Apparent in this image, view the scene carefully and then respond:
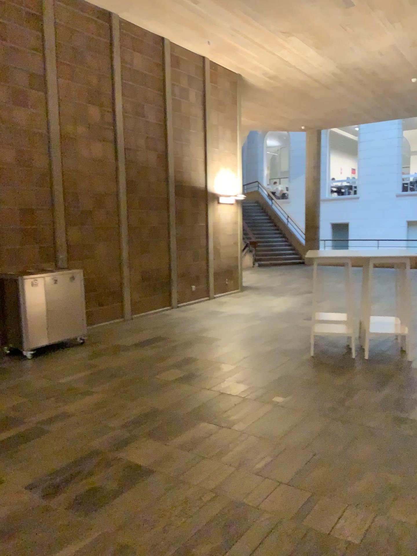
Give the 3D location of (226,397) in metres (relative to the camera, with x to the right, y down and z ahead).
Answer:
(0.15, 1.08, 4.15)

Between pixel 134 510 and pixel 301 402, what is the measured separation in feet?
6.23

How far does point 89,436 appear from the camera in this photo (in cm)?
344

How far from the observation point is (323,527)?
2.38m

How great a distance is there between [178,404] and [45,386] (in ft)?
4.58

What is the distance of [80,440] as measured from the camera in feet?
11.1

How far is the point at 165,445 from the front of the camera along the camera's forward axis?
3291 mm

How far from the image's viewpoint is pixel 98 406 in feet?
13.2

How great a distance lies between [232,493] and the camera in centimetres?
270

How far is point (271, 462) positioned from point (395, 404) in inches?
57.7

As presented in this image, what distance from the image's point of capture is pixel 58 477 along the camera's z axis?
9.50 feet

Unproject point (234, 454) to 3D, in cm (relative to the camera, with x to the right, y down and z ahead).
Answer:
(17, 120, 315)

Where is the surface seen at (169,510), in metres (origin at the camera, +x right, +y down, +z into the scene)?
(-0.22, 1.28, 2.55)

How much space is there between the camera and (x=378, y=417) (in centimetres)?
366

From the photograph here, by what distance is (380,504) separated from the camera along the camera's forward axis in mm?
2562
